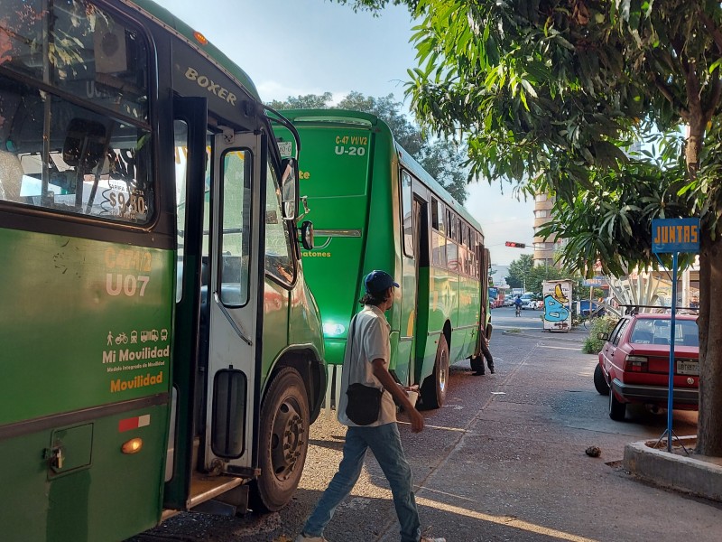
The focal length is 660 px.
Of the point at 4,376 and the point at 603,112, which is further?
the point at 603,112

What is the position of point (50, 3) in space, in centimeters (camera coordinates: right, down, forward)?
(-134, -115, 285)

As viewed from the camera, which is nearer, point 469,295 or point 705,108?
point 705,108

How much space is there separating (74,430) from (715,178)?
5555 mm

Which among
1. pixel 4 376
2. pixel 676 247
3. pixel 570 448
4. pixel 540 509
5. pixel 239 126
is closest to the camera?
pixel 4 376

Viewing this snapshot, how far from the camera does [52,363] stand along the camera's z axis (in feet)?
9.04

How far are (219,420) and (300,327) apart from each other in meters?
1.22

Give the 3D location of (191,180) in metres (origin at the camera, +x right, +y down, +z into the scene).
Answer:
(-0.97, -0.52, 3.80)

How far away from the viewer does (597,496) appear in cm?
575

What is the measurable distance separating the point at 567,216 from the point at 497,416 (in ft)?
11.1

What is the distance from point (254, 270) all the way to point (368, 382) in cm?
105

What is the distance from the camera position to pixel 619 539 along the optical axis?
469 cm

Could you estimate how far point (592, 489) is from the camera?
5973mm

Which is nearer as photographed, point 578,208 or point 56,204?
point 56,204

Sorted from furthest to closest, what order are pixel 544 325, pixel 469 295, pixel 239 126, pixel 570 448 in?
pixel 544 325 > pixel 469 295 > pixel 570 448 > pixel 239 126

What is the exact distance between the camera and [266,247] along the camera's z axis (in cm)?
482

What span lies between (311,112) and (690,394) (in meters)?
5.97

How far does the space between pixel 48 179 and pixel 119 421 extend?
1.17 metres

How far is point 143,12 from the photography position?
338 cm

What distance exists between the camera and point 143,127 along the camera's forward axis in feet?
11.1

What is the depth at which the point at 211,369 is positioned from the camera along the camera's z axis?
4.28 m

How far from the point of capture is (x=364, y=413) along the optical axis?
395 cm

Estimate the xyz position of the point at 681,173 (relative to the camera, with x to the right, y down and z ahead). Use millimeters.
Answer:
(3364, -1017, 6926)
